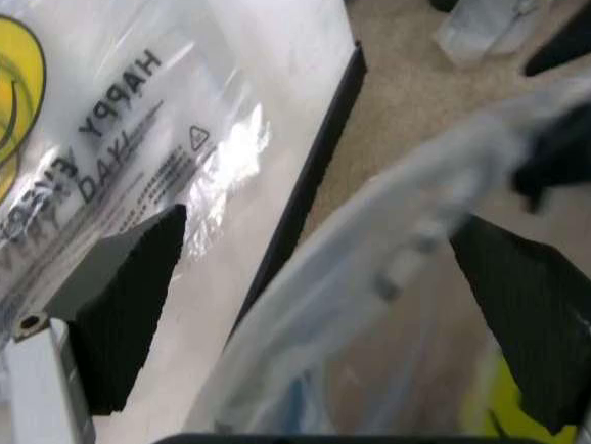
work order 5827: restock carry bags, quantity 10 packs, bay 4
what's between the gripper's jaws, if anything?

looks like blurry clear plastic, not clearly gripped

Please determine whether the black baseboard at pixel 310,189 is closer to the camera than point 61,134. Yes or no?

No.

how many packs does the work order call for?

it calls for 10 packs.

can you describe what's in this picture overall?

it's a close-up of shiny, see-through plastic with a yellow smiley and some printed lettering, next to a white surface with a black edge. a beige surface lies beyond that edge, and dark gripper jaws show on the left and right. some of the view is blurry.

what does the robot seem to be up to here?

it seems to be handling or opening a plastic bag, though one photo can't say for sure.

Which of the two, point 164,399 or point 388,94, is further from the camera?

Point 388,94.

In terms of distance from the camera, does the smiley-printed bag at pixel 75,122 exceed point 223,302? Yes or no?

No.

